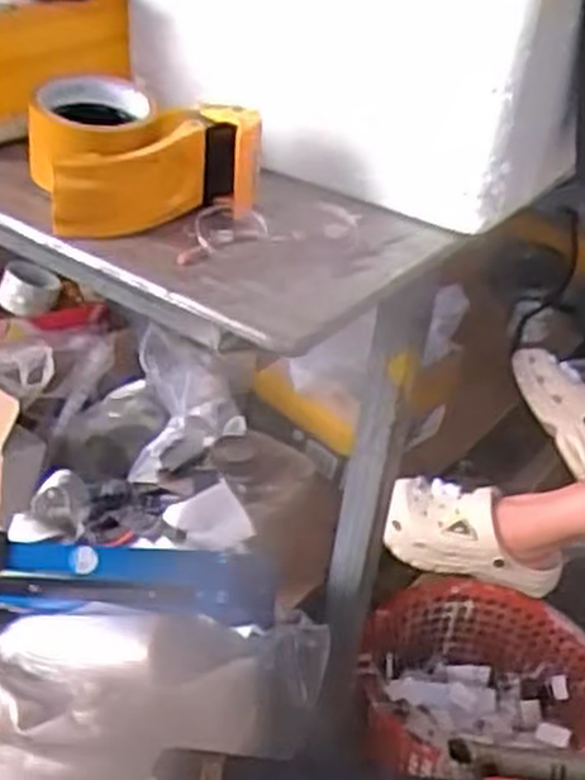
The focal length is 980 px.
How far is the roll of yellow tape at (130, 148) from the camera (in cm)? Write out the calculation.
Edge pixels: (27, 156), (259, 156)
True size ≈ 16.8 cm
Size in the image = 259 - 27 = 232 px
Depth = focal length * true size / size in the image = 980 * 16.8 / 232 = 71.0 cm
